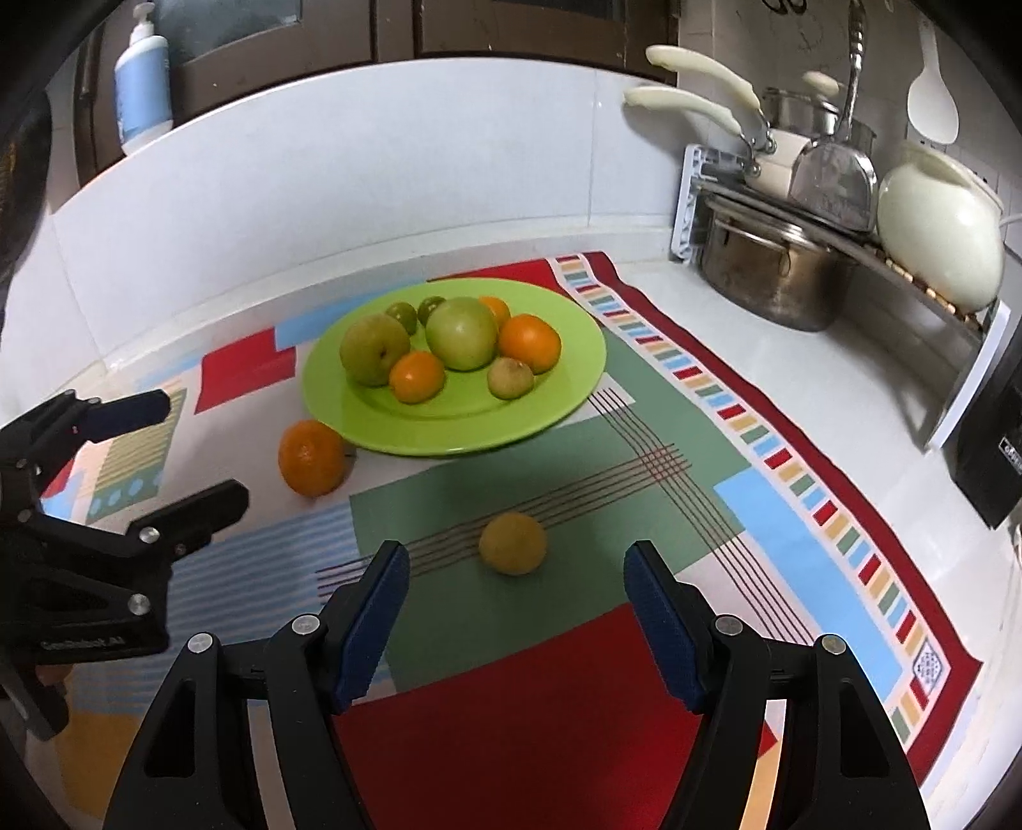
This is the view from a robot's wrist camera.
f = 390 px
To move the metal rack at x=820, y=226 farther from the frame's centre, would a left or right pan of the camera help?
[A] left [B] right
=> A
Suppose a fan blew on the metal rack at x=820, y=226 from the side that faces the centre of the picture. Which way would it get pushed, left or right?
[A] right [B] left
=> A
Which direction, left or right as seen by the camera, moves the small yellow fruit at x=513, y=544 horizontally farther from the orange at x=313, y=457?
[A] right [B] left
=> A
Someone meant to say 'the left one' of the small yellow fruit at x=513, y=544 and the orange at x=313, y=457, as the camera sees them, but said 'the right one' by mistake. Which did they intend, the small yellow fruit at x=513, y=544 or the orange at x=313, y=457?
[A] the orange [B] the small yellow fruit
=> A
